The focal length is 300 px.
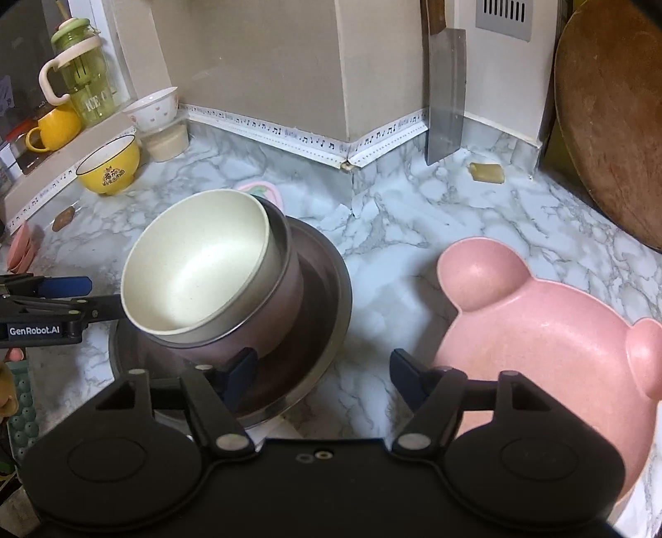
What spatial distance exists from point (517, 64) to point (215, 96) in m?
0.462

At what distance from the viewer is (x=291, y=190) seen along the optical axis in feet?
1.247

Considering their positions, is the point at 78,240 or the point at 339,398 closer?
the point at 339,398

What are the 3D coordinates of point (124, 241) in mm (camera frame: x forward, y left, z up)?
(361, 279, 55)

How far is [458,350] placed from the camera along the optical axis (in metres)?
0.182

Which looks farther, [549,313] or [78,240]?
[78,240]

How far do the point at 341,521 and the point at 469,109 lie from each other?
1.671ft

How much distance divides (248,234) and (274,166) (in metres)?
0.212

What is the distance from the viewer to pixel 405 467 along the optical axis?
49 millimetres

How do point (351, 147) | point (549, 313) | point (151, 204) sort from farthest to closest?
point (151, 204) > point (351, 147) > point (549, 313)

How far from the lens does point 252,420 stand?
0.532 feet

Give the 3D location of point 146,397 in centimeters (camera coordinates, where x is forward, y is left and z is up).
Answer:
(6.7, 4.7, -3.1)

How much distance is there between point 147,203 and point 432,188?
0.415 meters

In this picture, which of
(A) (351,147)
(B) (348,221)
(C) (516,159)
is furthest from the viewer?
(C) (516,159)

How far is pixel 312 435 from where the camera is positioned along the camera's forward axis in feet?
0.645

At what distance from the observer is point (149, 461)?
4.4 centimetres

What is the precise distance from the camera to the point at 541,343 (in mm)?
186

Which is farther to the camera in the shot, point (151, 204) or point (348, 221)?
point (151, 204)

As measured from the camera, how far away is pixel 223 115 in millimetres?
436

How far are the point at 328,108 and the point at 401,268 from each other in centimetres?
17.8

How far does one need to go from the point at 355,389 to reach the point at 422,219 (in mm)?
202

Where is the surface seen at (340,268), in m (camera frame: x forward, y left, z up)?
(0.214, -0.011, 0.008)

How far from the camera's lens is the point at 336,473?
4.9 cm
